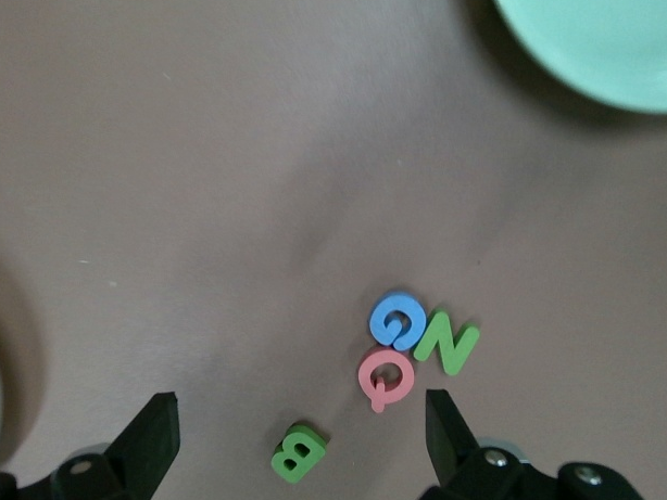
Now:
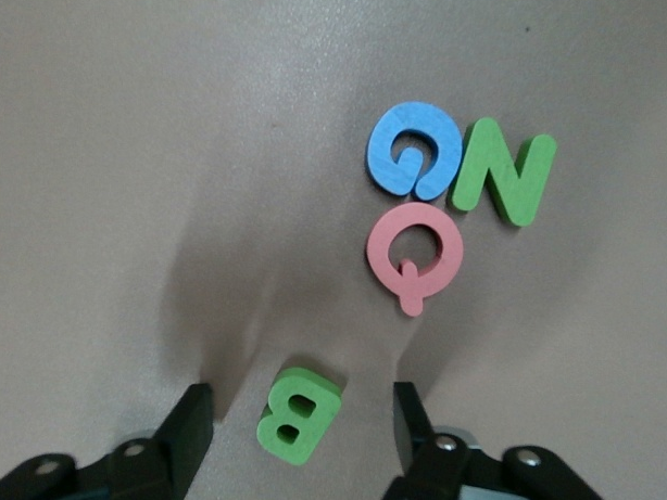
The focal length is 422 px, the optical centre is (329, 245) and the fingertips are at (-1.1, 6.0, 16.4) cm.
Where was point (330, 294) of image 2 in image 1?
[331, 389]
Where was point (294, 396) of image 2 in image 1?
[298, 444]
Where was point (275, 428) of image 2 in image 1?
[283, 460]
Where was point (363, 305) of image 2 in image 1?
[350, 400]
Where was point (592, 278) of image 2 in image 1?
[488, 410]
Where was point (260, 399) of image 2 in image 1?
[276, 440]
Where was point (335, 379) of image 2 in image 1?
[324, 437]
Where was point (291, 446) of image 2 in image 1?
[290, 471]
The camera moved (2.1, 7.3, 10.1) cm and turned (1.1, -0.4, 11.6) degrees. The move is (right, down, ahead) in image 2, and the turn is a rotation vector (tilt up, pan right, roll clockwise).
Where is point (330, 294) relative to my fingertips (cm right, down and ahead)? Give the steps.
In image 1: (331, 389)
Lens distortion: small
Corrected for the turn = (331, 389) rotated by (-1.1, 0.4, -11.6) degrees = (364, 394)
Disparity in y = 394 - 294 = 100 px
Pixels from centre = 394 - 245 = 149 px
Depth = (focal length * move down - pixels from centre * move ahead) / disparity = (422 * 7.3 - 149 * 10.1) / 100 = (3080.6 - 1504.9) / 100 = 1575.7 / 100 = 15.8 cm
Right of the camera = (x - centre x) * depth / focal length = (330 - 329) * 15.8 / 422 = 0.0 cm
Down from the camera = (y - centre y) * depth / focal length = (294 - 245) * 15.8 / 422 = 1.8 cm
From the fingertips = (right, down, depth) - fingertips = (0.0, 1.8, 15.8) - (-1.1, 6.0, 16.4) = (1.1, -4.2, -0.6) cm
If I closed now, would that point be between the fingertips? no
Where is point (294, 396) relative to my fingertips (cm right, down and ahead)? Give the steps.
In image 1: (298, 444)
Lens distortion: small
Corrected for the turn = (298, 444) rotated by (-1.1, 0.4, -11.6) degrees = (342, 456)
Disparity in y = 456 - 396 = 60 px
Pixels from centre = 456 - 245 = 211 px
Depth = (focal length * move down - pixels from centre * move ahead) / disparity = (422 * 7.3 - 211 * 10.1) / 60 = (3080.6 - 2131.1) / 60 = 949.5 / 60 = 15.8 cm
Right of the camera = (x - centre x) * depth / focal length = (294 - 329) * 15.8 / 422 = -1.3 cm
Down from the camera = (y - centre y) * depth / focal length = (396 - 245) * 15.8 / 422 = 5.7 cm
From the fingertips = (right, down, depth) - fingertips = (-1.3, 5.7, 15.8) - (-1.1, 6.0, 16.4) = (-0.2, -0.3, -0.6) cm
If I closed now, would that point be between the fingertips? yes
